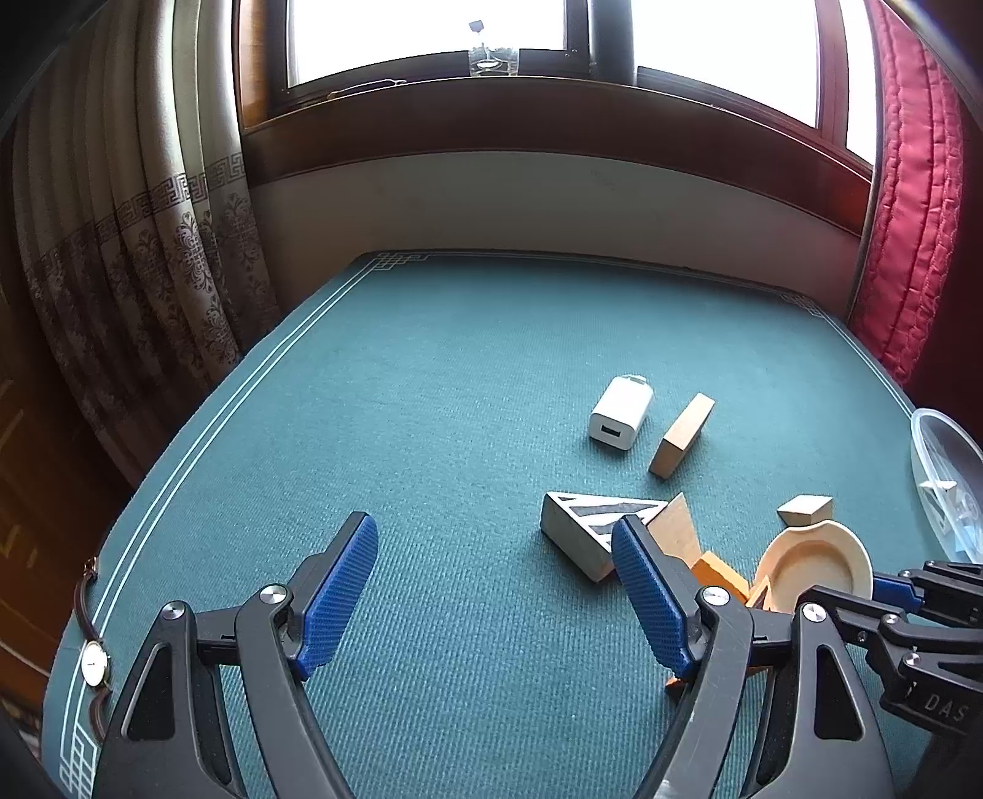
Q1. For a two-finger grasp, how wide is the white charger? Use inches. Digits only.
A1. 1.2

